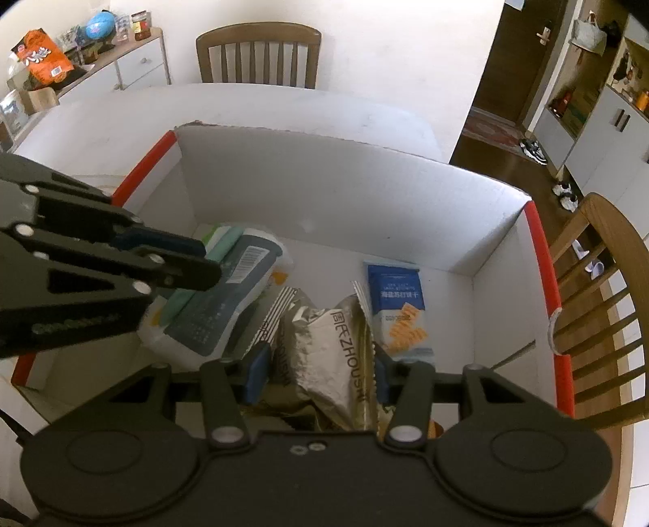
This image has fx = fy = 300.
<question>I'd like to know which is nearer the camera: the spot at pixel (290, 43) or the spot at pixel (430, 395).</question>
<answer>the spot at pixel (430, 395)</answer>
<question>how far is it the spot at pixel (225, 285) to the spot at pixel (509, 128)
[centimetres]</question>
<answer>297.5 centimeters</answer>
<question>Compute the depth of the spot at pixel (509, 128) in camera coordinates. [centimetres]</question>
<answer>211.5 centimeters</answer>
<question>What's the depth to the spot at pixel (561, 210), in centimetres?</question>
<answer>159.6 centimeters</answer>
